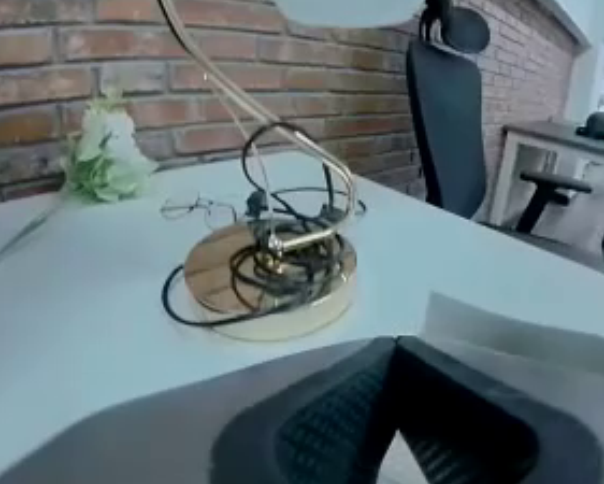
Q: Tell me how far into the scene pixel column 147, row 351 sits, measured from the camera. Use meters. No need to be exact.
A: 0.23 m
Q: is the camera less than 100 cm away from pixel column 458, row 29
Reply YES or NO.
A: YES
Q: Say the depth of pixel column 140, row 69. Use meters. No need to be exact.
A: 0.50 m
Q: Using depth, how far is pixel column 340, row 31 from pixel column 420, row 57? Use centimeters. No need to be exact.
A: 21 cm
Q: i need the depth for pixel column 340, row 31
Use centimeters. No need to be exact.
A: 65 cm
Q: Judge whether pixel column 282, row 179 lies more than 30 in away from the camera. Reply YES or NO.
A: NO
